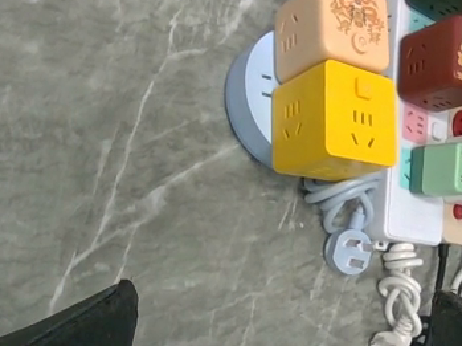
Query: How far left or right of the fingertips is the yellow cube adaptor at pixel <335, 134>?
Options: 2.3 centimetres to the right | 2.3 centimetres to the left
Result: 2.3 centimetres to the right
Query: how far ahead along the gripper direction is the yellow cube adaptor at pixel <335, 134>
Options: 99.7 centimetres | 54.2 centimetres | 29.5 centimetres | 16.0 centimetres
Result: 16.0 centimetres
